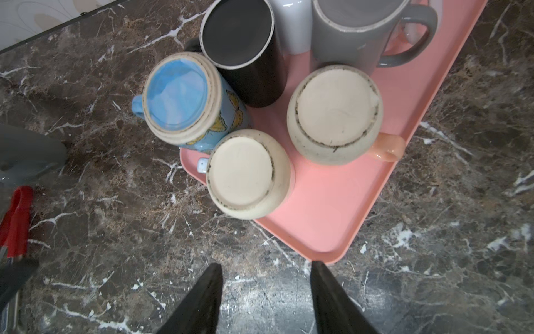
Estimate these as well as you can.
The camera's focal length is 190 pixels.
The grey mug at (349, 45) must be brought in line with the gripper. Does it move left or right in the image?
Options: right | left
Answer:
left
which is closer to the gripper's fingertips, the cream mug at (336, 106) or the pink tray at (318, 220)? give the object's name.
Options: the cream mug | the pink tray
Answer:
the cream mug
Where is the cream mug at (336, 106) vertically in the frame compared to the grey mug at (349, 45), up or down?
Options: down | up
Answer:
down
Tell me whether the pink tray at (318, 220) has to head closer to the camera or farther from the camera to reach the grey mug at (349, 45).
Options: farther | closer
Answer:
closer
